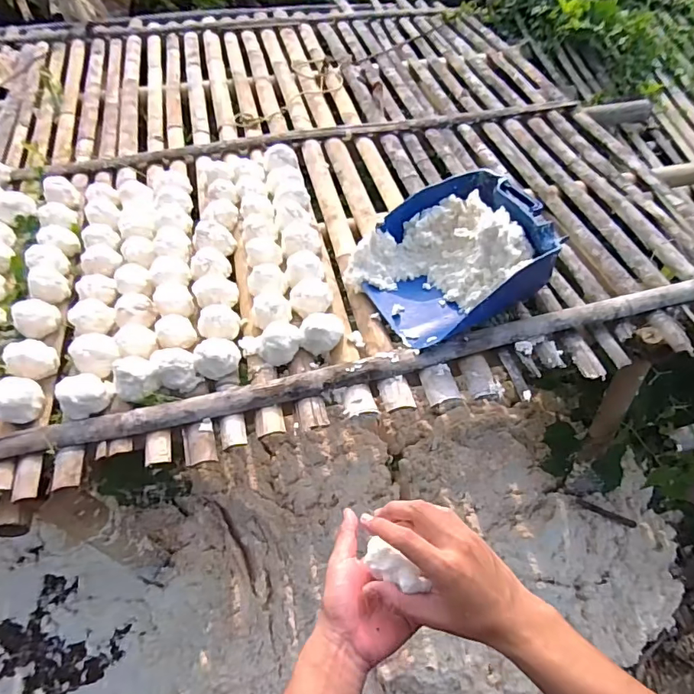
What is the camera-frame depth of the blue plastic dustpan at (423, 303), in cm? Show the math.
Edge pixels: (370, 302), (541, 203)
Physical span parallel to the image plane ≈ 37.4 cm
Apparent span = √((541 − 370)² + (302 − 203)²) = 198 px
Focal length ≈ 480 px
Distance = focal length × physical span / apparent span = 480 × 37.4 / 198 = 90.7 cm
